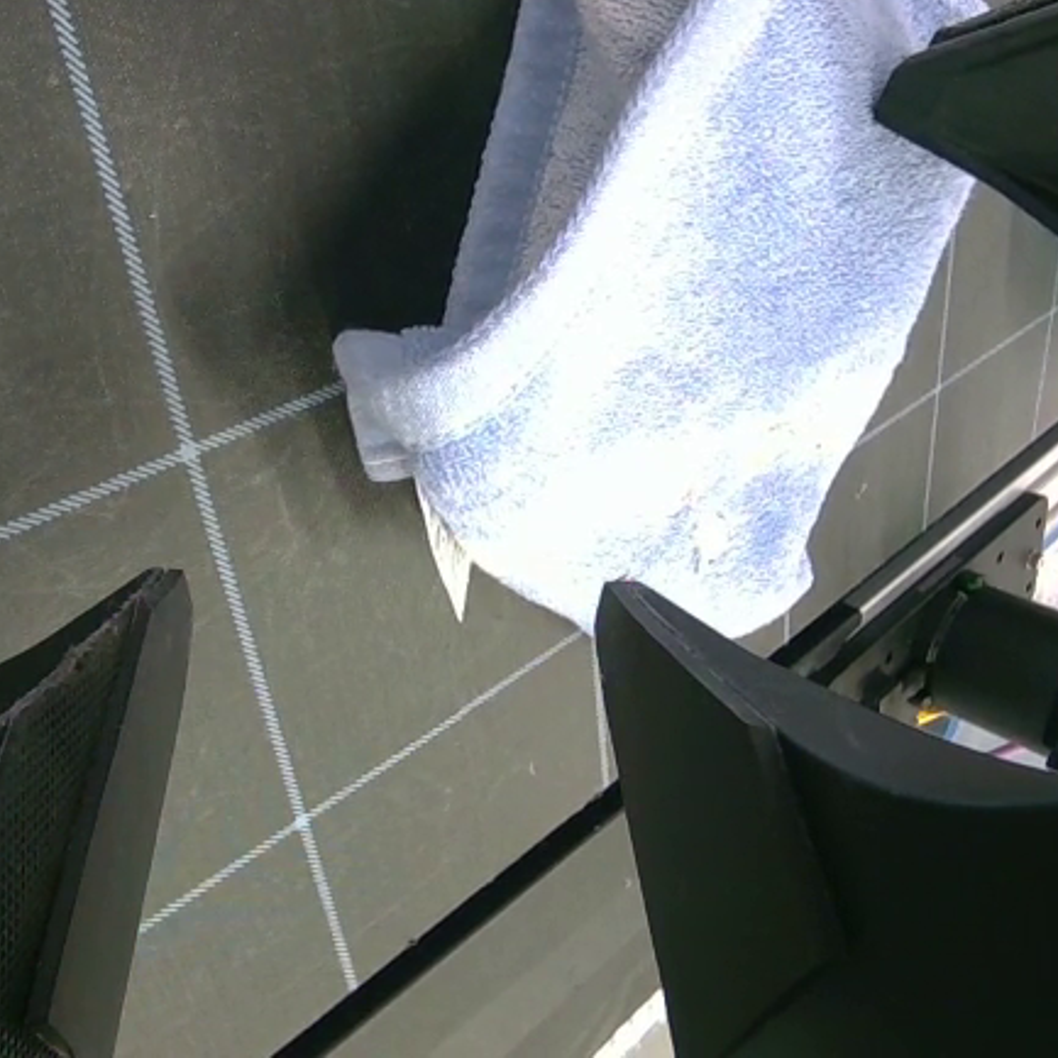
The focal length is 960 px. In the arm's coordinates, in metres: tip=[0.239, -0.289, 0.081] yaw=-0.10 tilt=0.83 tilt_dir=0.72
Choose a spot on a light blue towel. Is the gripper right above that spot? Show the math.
Light blue towel: at (700, 250)
Spot straight below the gripper: (197, 484)
Offset right in the picture ≈ 0.085 m
Offset up in the picture ≈ 0.048 m
Picture right, in the arm's axes = (cos(yaw), sin(yaw)) = (cos(-0.10), sin(-0.10)) = (0.995, -0.100)
Picture up, in the arm's axes = (-sin(yaw), cos(yaw)) = (0.100, 0.995)
Move = offset right · picture right + offset up · picture up = 0.085 · (0.995, -0.100) + 0.048 · (0.100, 0.995) = (0.089, 0.039) m
Target = tip + move = (0.239, -0.289) + (0.089, 0.039) = (0.328, -0.250) m
Length of the move = √(0.089² + 0.039²) = 0.097 m
Lined up (within 0.02 m)? 0.097 ≥ 0.02, so no
